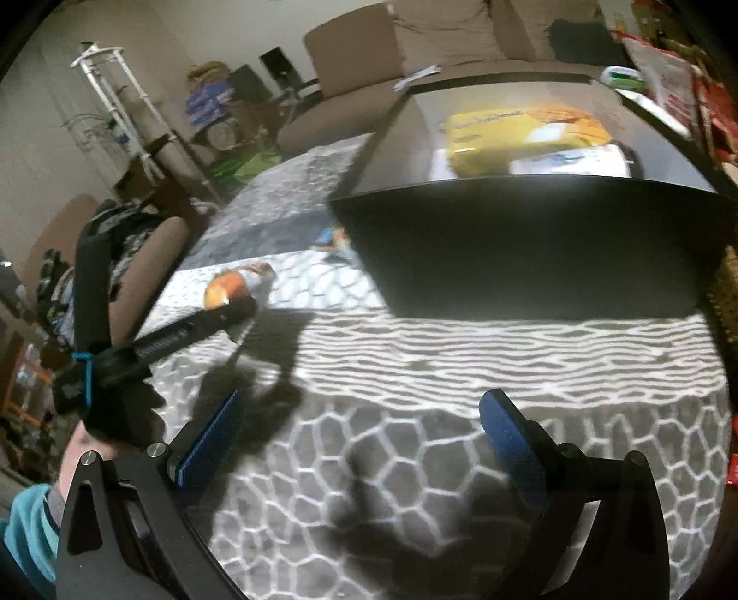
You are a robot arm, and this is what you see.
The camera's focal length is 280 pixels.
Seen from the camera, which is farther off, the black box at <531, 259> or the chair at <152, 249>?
The farther one is the chair.
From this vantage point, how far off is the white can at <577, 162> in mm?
Looks like 181 mm.
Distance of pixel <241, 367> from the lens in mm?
It's 280 mm away.
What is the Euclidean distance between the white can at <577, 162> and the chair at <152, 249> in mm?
Just about 1170 mm.
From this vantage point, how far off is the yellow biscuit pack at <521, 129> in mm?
The yellow biscuit pack at <521, 129> sits about 242 mm away.
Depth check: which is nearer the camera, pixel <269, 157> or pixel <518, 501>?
Pixel <518, 501> is in front.
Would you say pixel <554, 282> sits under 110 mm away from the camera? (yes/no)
no
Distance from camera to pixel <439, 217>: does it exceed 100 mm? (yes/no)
yes
